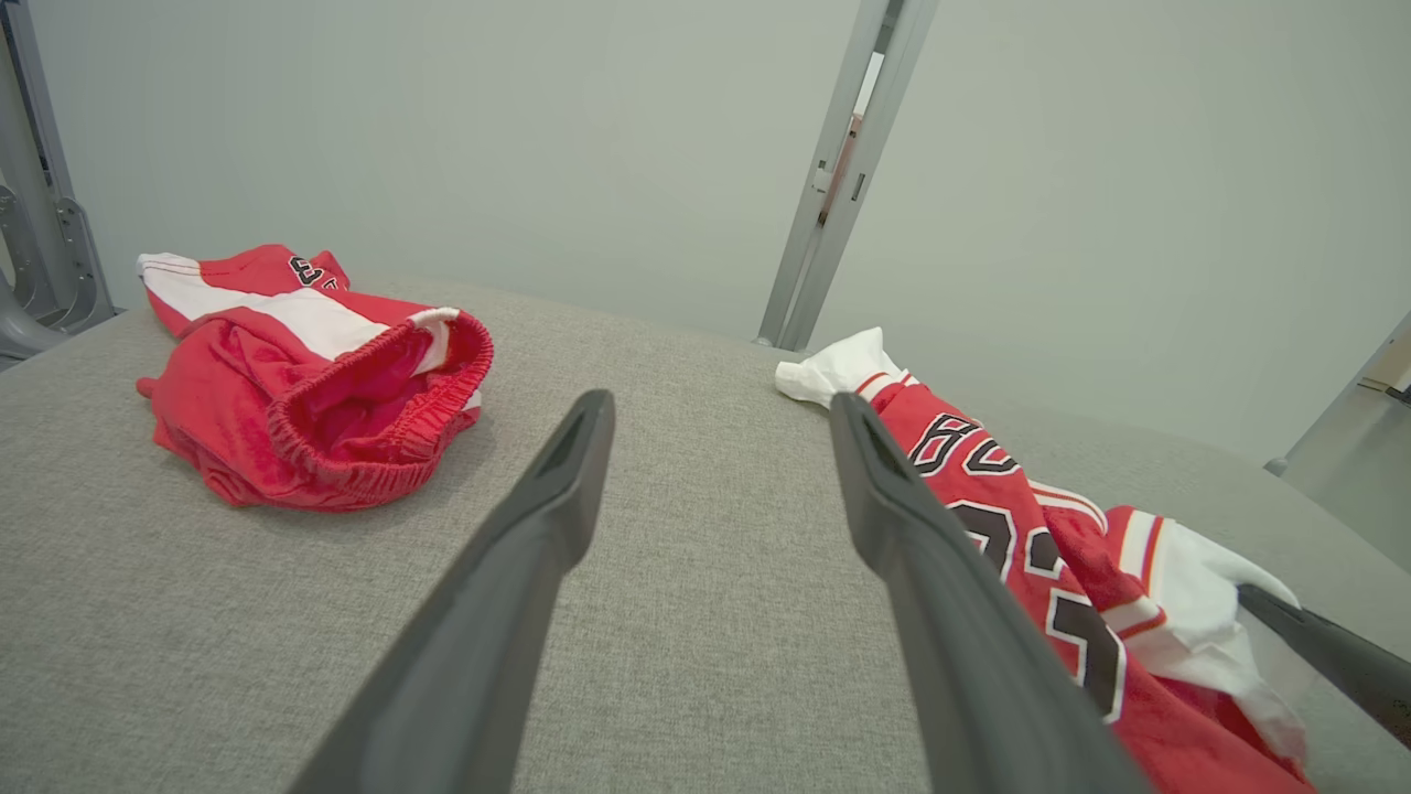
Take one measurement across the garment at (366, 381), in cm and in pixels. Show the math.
Real span ≈ 14.4 cm
Edge pixels: (166, 370), (477, 388)
Span in the image = sqrt((477 - 166)^2 + (388 - 370)^2) = 312 px
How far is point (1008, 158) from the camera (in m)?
0.695
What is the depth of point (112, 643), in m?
0.174
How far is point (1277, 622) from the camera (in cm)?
22.9
